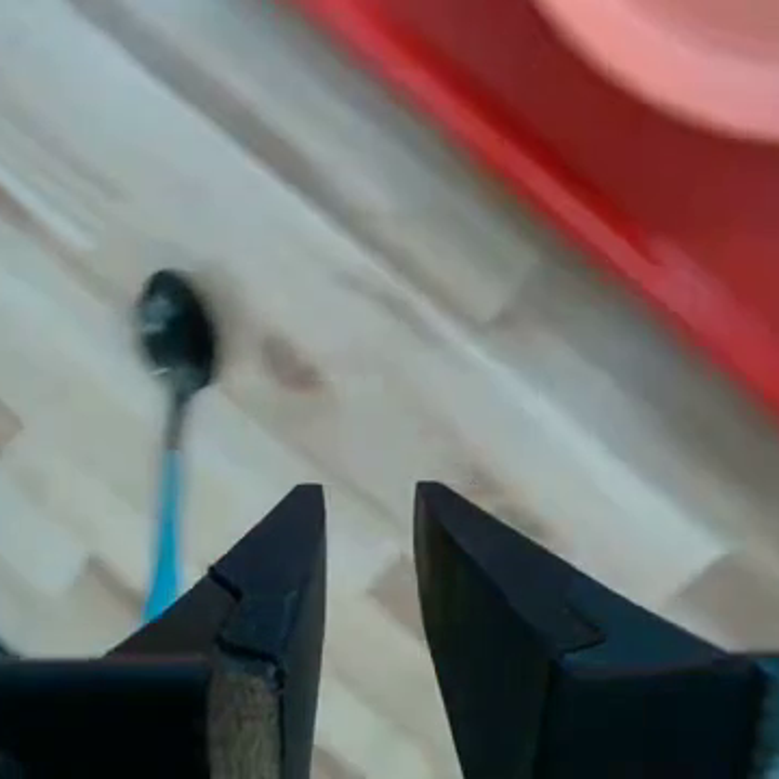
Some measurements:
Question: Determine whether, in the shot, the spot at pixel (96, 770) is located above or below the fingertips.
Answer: below

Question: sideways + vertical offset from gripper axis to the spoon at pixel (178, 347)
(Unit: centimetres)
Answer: left: 7.1cm, down: 3.9cm

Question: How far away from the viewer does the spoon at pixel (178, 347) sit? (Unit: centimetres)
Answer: 32.4cm

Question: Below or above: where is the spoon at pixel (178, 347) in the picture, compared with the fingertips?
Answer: above

